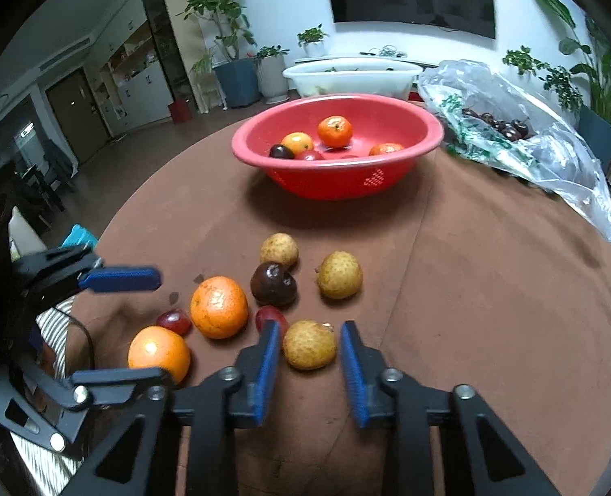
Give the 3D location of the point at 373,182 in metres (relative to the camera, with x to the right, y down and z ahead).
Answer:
(0.046, -0.045, 0.161)

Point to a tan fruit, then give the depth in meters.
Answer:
(309, 345), 0.104 meters

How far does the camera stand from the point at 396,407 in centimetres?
5.7

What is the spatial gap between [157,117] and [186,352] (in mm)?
3829

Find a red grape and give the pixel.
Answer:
[270, 315]

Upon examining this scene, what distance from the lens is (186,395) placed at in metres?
0.065

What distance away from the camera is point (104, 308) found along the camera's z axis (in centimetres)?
16.6

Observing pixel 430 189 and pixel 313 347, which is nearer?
pixel 313 347

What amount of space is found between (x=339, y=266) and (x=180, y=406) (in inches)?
3.76

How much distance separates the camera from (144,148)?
2.202 metres

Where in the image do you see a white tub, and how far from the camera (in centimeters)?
(353, 79), 24.9 centimeters

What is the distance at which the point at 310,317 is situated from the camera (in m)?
0.132

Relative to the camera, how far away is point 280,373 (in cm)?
11.3

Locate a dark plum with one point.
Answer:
(273,285)

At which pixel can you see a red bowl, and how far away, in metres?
[341, 146], 0.245 metres

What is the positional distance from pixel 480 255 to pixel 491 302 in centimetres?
3.6

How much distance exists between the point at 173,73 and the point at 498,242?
131.06 inches

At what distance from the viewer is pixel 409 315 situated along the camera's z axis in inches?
4.81

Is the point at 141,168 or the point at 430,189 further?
the point at 141,168

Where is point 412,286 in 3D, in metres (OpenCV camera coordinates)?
(0.062, 0.022, 0.133)

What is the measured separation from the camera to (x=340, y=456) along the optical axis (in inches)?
3.23
